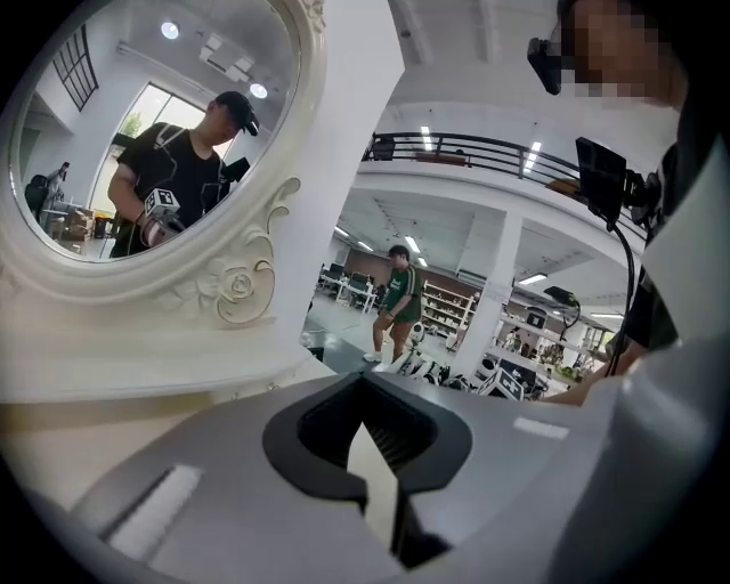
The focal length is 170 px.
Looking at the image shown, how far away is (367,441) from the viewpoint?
259 millimetres

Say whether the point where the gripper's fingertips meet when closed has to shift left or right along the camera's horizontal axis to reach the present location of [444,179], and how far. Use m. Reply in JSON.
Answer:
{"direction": "right", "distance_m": 1.146}

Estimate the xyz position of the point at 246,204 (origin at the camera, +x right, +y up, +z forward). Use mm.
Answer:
(-185, 136, 236)

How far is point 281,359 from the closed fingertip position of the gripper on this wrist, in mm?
238

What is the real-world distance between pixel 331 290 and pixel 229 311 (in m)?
4.51

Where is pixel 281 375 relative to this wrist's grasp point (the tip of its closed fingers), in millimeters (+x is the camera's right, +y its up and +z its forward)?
(-151, -106, 167)

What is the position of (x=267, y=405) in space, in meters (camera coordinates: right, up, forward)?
(-0.042, -0.053, 0.063)

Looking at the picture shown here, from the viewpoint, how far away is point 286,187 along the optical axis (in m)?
0.28

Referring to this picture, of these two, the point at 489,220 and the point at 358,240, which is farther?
the point at 358,240

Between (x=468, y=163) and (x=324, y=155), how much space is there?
2841 mm

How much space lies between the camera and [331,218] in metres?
0.47

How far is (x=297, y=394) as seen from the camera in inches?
2.99

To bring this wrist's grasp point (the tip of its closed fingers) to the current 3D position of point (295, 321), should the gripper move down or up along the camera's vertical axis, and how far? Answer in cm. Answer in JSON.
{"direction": "down", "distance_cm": 4.7}

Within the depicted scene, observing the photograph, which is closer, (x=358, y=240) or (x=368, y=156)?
(x=368, y=156)

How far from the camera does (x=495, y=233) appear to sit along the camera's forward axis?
7.915 ft

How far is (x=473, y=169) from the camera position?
69.93 inches

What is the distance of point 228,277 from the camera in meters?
0.25

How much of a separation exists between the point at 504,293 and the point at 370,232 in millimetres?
3555

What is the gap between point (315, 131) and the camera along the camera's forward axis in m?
0.28

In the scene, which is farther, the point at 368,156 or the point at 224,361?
the point at 368,156

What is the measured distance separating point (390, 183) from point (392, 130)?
1.44 metres

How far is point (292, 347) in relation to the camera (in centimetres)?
33.7

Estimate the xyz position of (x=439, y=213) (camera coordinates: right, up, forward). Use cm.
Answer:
(141.2, 132.3, 278.7)

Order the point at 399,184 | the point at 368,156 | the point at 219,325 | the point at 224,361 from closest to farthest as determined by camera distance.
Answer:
the point at 224,361 < the point at 219,325 < the point at 399,184 < the point at 368,156

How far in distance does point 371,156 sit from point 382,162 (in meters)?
0.47

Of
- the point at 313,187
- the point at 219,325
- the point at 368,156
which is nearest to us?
the point at 219,325

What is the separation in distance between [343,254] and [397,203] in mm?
2141
